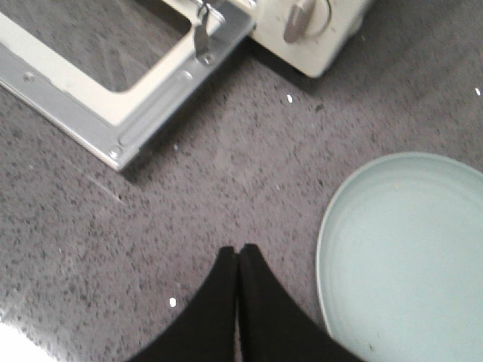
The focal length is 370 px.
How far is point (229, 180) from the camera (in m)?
0.282
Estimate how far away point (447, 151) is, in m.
0.342
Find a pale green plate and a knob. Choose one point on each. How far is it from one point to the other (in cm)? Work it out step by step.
Pale green plate: pixel (407, 248), depth ≈ 28.6 cm
Knob: pixel (302, 19), depth ≈ 25.1 cm
Gap across the image ≈ 18.3 cm
Depth gap = 28.6 - 25.1 = 3.5 cm
Total distance = sqrt(gap across the image^2 + depth gap^2) = sqrt(18.3^2 + 3.5^2) = 18.6 cm
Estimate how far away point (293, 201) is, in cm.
28.6
